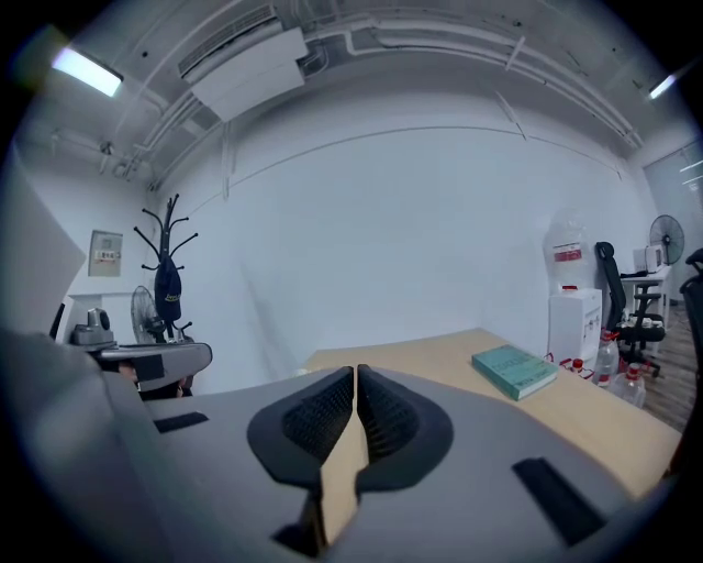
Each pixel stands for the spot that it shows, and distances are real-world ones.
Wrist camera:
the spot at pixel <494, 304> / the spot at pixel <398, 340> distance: 66 centimetres
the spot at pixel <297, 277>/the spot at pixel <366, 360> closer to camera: the spot at pixel <366, 360>
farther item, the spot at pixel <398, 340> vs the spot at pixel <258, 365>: the spot at pixel <258, 365>
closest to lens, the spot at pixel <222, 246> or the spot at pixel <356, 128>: the spot at pixel <356, 128>
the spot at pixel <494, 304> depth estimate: 87 centimetres
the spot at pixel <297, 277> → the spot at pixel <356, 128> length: 124 centimetres
